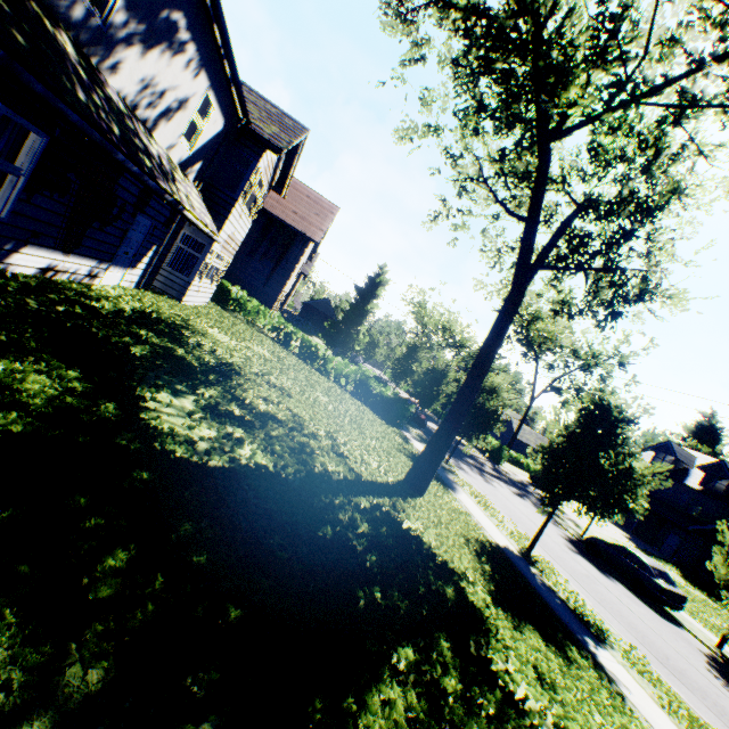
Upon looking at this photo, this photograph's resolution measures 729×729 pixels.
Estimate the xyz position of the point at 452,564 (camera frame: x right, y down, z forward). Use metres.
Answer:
(1.95, 4.42, 8.06)

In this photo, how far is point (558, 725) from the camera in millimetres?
4930

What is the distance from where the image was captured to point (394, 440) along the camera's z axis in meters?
19.0

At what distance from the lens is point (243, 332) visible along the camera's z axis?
1761cm

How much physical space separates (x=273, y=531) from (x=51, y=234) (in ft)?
24.4

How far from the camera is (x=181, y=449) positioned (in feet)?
16.0

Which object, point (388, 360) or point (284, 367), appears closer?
point (284, 367)

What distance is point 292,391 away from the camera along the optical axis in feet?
41.8

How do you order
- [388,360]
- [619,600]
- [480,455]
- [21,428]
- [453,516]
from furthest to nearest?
[388,360]
[480,455]
[619,600]
[453,516]
[21,428]

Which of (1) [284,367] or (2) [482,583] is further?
(1) [284,367]

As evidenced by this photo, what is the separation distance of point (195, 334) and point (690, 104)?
1399cm

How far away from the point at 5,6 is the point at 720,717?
1951 cm

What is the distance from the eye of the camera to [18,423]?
3.47m

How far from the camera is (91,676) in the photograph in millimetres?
2123

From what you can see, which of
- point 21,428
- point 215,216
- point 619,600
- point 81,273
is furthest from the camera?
point 619,600

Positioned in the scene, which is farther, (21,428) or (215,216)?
(215,216)

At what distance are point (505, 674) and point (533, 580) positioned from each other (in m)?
7.46

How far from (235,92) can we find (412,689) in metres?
14.2

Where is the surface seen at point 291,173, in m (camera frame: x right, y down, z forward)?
(-3.39, -8.79, 16.80)

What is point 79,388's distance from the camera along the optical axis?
15.4ft

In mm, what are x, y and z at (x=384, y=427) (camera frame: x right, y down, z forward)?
(1140, 3615, 20844)

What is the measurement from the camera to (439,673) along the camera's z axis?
4160 mm

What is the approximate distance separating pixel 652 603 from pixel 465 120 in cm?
2440
